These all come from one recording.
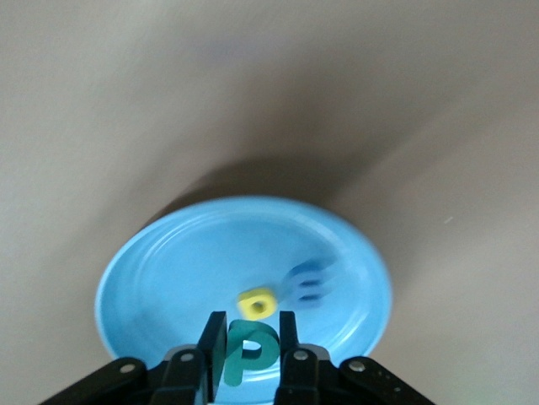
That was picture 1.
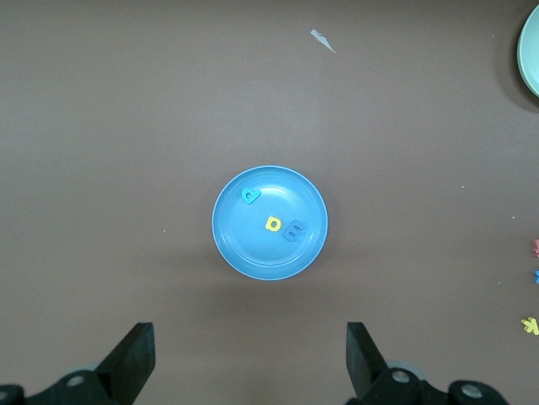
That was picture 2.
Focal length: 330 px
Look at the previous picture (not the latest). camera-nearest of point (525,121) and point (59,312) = point (525,121)
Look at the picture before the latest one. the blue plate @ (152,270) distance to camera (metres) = 0.214
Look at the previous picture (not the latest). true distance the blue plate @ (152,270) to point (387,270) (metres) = 0.168
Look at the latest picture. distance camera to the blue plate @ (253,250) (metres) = 0.576
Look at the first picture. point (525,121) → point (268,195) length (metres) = 0.161
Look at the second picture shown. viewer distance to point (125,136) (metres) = 0.564
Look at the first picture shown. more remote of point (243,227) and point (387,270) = point (387,270)
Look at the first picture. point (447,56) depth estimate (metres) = 0.173
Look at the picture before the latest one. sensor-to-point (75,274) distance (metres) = 0.222
